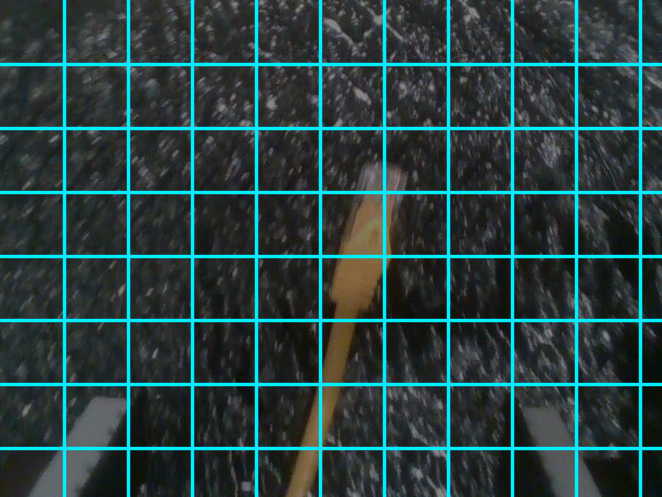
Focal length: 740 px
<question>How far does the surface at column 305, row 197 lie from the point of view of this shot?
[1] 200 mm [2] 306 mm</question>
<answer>1</answer>
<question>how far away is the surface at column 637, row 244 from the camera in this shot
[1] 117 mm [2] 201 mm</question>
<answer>2</answer>
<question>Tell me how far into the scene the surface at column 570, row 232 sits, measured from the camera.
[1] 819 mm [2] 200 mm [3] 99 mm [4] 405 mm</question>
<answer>2</answer>
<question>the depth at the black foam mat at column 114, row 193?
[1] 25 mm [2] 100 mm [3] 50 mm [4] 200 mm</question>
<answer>4</answer>
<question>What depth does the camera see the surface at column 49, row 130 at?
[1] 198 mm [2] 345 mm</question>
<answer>1</answer>
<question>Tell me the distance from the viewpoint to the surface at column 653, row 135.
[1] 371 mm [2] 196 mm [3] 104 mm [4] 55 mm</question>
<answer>2</answer>
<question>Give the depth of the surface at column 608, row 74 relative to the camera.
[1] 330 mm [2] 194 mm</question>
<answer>2</answer>
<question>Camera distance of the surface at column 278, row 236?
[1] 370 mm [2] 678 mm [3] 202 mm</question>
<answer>3</answer>
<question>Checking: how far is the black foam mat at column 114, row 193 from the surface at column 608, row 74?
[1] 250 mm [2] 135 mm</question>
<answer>2</answer>
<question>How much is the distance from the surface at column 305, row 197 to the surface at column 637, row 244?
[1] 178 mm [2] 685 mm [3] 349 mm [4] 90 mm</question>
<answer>4</answer>
